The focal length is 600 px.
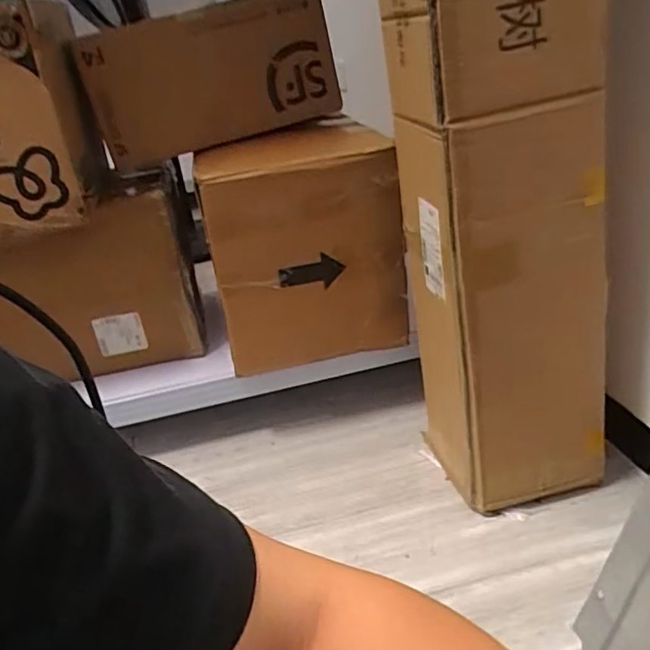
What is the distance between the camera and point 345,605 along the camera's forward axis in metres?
0.264

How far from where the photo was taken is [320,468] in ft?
3.340

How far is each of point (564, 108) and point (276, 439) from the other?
701mm

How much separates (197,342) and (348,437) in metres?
0.317

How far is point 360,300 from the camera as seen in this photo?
99.5 centimetres

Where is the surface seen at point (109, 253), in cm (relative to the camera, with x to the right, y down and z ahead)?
(-34.9, -11.6, 97.7)

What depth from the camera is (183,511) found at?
0.258 m

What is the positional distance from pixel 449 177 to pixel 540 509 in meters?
0.511

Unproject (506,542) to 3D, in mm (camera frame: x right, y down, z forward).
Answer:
(251, 302, 835)

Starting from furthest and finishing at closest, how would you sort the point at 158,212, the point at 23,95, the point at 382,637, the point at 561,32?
the point at 158,212
the point at 23,95
the point at 561,32
the point at 382,637

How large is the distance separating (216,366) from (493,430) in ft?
1.608

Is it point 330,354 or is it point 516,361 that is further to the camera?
point 330,354

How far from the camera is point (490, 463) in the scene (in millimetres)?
831

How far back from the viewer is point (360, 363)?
3.499ft

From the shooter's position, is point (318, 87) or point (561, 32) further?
point (318, 87)

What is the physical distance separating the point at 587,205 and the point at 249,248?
1.575ft

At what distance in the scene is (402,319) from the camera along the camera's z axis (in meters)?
1.022

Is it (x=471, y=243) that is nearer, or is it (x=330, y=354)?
(x=471, y=243)

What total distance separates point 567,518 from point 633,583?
50.8cm

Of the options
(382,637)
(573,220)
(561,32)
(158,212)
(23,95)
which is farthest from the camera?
(158,212)

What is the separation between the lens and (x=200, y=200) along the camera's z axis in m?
0.887

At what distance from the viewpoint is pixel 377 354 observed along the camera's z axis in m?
1.051

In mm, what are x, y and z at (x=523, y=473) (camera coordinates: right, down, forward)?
(278, 208, 844)
